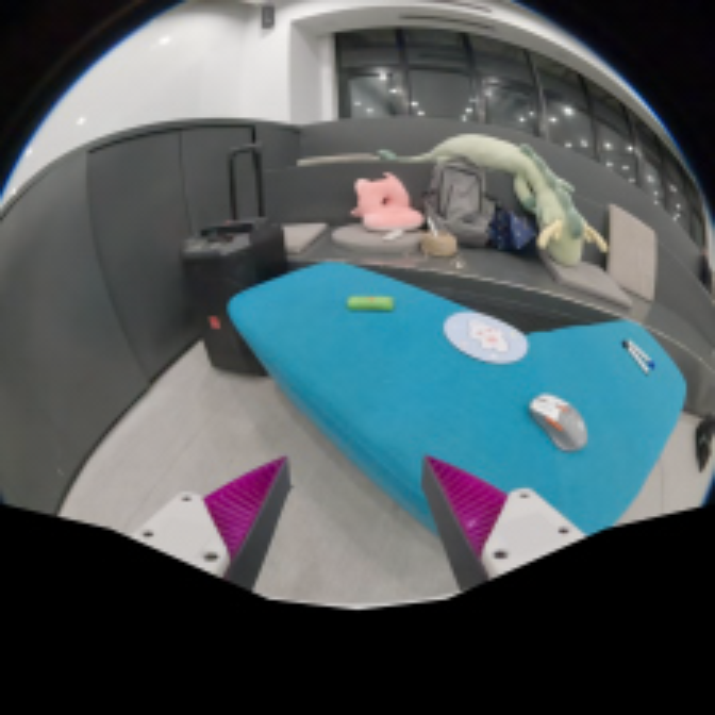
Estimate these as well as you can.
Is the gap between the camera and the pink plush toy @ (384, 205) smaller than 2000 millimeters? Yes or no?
yes
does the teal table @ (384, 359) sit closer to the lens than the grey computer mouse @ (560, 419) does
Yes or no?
no
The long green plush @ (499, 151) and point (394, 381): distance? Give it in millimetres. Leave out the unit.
1334
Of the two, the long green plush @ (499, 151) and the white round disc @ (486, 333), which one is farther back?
long green plush
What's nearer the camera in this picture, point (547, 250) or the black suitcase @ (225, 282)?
black suitcase @ (225, 282)
